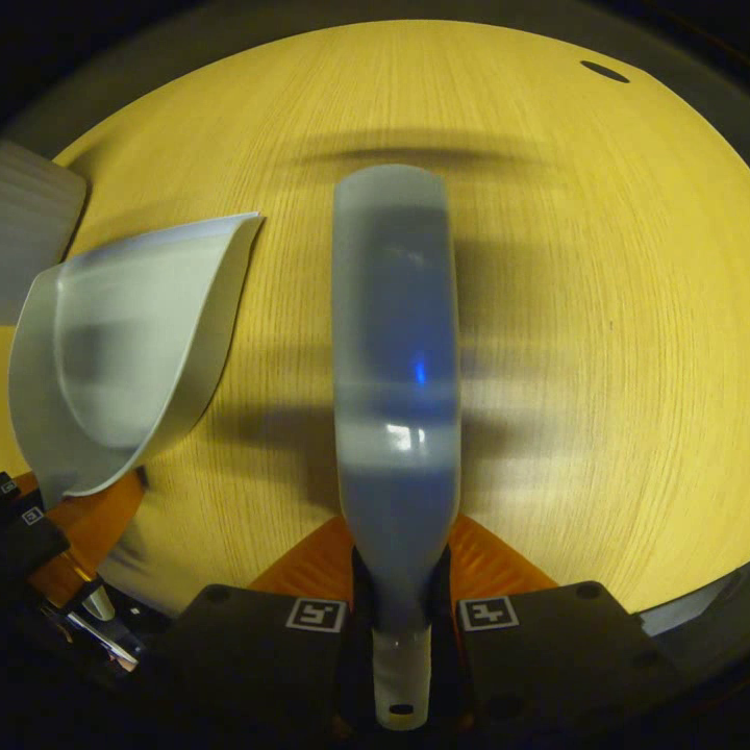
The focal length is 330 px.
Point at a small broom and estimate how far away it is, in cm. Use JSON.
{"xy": [396, 354], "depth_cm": 8.9}
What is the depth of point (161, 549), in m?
0.170
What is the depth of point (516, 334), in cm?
14.1
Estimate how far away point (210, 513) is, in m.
0.161
